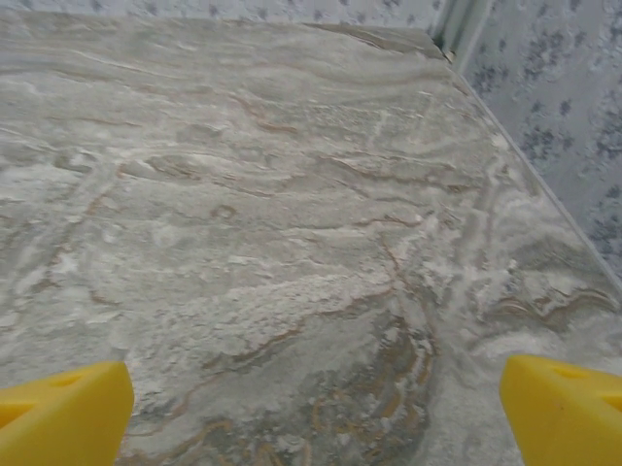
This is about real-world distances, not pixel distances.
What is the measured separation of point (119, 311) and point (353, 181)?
16.3cm

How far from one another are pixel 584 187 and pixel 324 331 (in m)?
0.277

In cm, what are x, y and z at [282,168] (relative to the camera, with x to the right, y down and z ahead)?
(-2.1, -4.5, 26.1)

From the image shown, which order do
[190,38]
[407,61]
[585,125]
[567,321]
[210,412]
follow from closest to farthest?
[210,412]
[567,321]
[585,125]
[190,38]
[407,61]

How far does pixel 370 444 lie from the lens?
16.2cm

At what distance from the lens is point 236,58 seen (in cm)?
34.4

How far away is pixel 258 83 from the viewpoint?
1.059 feet

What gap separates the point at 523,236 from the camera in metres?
0.248

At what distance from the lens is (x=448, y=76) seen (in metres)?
0.371

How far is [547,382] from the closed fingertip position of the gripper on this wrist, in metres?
0.050

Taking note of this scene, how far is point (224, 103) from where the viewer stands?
300mm

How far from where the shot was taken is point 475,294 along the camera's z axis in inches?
8.50

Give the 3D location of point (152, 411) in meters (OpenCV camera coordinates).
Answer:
(-0.068, 0.076, 0.160)

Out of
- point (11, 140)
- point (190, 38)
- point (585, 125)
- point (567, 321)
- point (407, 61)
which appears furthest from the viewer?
point (407, 61)

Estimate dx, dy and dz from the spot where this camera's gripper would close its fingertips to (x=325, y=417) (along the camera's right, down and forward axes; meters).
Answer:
(0.005, 0.046, 0.073)

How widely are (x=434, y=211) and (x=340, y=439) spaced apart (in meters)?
0.154

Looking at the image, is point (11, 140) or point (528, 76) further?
point (528, 76)

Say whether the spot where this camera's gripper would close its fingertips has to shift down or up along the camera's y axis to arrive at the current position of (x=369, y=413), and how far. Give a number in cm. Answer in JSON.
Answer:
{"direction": "down", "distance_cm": 4.5}

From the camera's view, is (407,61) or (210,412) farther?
(407,61)

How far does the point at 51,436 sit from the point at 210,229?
0.525 feet

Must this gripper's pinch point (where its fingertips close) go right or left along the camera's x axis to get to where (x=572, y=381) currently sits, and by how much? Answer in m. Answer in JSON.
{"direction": "right", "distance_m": 0.051}

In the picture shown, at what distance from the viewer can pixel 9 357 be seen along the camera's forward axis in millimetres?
166

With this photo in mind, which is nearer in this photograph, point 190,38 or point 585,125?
point 585,125

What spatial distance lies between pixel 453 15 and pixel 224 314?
44.2 cm

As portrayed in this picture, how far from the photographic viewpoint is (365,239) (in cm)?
23.1

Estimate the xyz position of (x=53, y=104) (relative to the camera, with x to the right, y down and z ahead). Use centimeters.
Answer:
(-18.9, -9.5, 27.5)

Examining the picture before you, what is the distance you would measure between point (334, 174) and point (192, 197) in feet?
0.315
